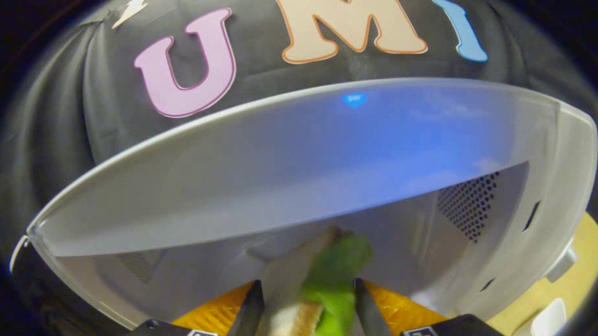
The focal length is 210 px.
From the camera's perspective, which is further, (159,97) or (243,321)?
(159,97)

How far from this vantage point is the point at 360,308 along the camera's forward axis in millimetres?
95

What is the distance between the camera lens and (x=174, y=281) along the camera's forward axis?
0.553 feet

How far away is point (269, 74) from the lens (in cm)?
40.4

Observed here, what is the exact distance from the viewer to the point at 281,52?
381 millimetres

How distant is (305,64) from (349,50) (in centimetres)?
10.5

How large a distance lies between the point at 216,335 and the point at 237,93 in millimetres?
465

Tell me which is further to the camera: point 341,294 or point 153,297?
point 153,297

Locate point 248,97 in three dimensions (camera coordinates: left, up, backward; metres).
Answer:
(0.109, 0.179, -0.424)

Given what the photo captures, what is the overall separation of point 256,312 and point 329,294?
0.05 metres

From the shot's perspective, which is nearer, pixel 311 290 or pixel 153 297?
pixel 311 290

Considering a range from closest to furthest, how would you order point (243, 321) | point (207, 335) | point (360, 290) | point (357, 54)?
point (207, 335)
point (243, 321)
point (360, 290)
point (357, 54)

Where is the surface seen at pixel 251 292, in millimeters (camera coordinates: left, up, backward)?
(30, -85, -103)

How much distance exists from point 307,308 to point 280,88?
1.422ft

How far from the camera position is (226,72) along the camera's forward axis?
0.40m

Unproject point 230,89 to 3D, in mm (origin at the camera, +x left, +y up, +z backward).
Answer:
(151, 203, -416)

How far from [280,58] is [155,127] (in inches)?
14.42

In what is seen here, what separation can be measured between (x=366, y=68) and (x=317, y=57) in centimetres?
10.8

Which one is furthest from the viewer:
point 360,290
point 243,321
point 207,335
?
point 360,290

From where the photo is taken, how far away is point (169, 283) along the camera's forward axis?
162 mm

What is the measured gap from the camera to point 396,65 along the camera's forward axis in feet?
1.26

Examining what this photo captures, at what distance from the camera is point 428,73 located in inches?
15.27

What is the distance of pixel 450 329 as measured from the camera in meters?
0.04
